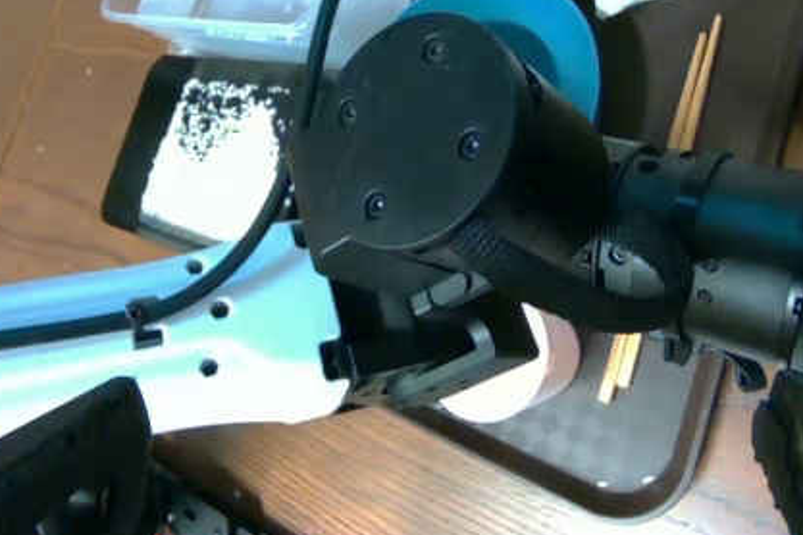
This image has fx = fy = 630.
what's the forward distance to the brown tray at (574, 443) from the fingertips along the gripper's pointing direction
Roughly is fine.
0.21 m
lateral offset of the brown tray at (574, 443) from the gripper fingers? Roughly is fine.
right 0.08 m
